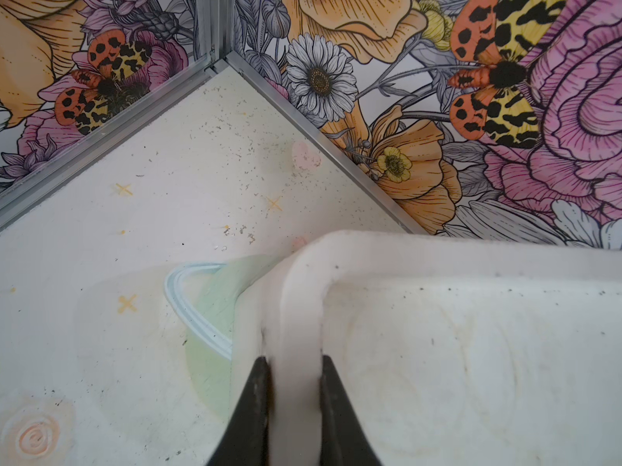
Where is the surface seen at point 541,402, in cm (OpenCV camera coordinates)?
(11.3, 7.9, 13.8)

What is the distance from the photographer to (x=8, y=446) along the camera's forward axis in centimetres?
23.8

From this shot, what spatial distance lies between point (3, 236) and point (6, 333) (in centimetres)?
10.1

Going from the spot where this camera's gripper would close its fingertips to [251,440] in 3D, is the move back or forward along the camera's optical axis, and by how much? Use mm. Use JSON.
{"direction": "back", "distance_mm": 41}

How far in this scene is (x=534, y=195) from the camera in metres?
0.328

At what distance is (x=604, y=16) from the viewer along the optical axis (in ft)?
0.679

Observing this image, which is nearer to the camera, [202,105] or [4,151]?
[4,151]

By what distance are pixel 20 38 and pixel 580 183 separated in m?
0.578

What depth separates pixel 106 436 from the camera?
0.859 ft

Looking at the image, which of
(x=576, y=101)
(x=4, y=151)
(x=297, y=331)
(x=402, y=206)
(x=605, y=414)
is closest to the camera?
(x=297, y=331)

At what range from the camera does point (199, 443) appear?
28.5cm

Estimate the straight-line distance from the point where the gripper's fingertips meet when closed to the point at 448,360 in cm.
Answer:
7.8

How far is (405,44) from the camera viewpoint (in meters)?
0.297

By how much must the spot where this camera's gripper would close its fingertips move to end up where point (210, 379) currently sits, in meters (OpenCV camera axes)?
(-0.113, 0.112, 0.206)

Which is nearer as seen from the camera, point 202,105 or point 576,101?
point 576,101

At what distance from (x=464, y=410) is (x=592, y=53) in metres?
0.286

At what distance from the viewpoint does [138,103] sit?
376 millimetres

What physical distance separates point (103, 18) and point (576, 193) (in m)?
0.557

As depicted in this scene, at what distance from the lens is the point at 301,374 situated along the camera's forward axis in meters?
0.077

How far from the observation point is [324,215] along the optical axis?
402 mm

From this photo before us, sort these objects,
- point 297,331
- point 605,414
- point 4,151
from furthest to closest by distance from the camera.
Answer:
point 4,151 → point 605,414 → point 297,331

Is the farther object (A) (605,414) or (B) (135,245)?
(B) (135,245)

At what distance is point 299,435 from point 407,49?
1.162 ft

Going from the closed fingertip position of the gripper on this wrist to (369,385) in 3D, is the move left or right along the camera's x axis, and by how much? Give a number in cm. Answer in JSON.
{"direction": "right", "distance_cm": 3.0}

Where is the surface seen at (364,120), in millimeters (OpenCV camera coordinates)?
(80, -161, 397)

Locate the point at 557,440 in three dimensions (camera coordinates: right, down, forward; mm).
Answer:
(119, 94, 136)

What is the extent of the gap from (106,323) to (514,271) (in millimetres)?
367
